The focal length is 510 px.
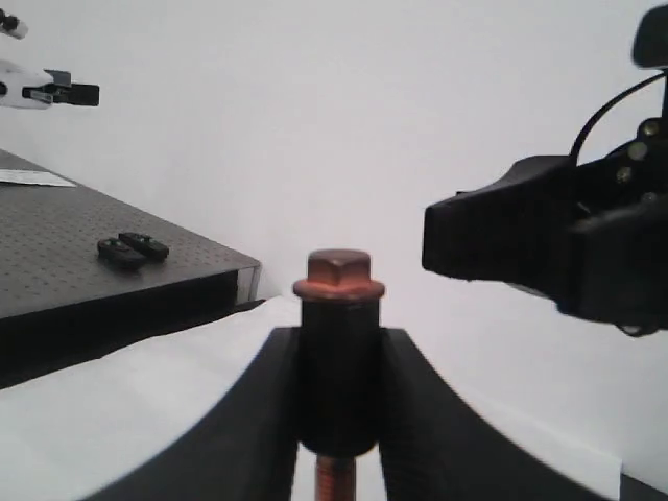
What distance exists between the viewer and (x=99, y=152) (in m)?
1.134

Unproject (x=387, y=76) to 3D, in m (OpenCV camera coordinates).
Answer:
(0.079, -0.226, 0.769)

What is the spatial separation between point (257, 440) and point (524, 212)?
0.196m

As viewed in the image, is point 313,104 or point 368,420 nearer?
point 368,420

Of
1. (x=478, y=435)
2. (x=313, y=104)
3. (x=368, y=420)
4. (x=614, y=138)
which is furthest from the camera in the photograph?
(x=313, y=104)

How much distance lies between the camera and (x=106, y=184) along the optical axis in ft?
3.722

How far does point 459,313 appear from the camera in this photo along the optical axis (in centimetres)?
73.9

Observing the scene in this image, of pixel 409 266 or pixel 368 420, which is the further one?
pixel 409 266

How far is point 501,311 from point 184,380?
0.433 meters

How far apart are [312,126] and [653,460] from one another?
2.138 ft

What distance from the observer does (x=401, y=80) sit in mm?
758

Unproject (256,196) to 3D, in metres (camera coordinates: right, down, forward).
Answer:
(-0.140, -0.056, 0.915)

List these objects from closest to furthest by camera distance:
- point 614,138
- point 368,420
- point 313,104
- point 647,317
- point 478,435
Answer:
1. point 478,435
2. point 368,420
3. point 647,317
4. point 614,138
5. point 313,104

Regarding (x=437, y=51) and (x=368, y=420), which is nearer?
(x=368, y=420)

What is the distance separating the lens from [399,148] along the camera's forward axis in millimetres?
766

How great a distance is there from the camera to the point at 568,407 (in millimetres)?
675

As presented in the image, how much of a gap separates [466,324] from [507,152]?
246mm

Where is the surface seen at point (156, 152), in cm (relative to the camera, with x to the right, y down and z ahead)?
(-35.8, -15.1, 103.8)

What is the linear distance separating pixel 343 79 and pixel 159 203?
481 mm

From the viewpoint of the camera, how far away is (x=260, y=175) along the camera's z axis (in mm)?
906

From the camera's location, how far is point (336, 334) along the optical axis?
0.103 metres

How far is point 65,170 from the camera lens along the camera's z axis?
1.210 metres

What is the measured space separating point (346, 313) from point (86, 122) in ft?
3.947
